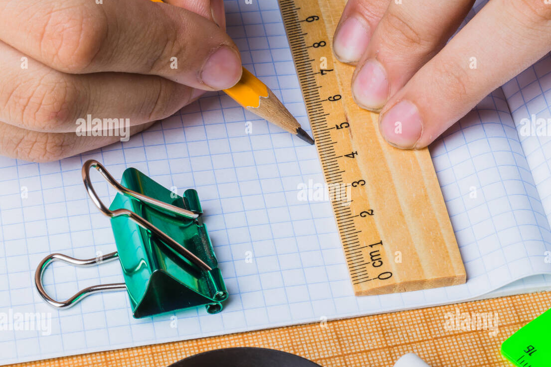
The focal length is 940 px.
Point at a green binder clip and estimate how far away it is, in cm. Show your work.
Location: (152, 248)
Edges: (82, 176), (222, 305)
Apparent span = √((222 - 82)² + (305 - 176)²) = 190 px
True span ≈ 5.0 cm
Distance = focal length × true span / apparent span = 940 × 5.0 / 190 = 24.7 cm
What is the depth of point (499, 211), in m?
0.267
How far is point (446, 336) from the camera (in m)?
0.249
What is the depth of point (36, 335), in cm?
24.3
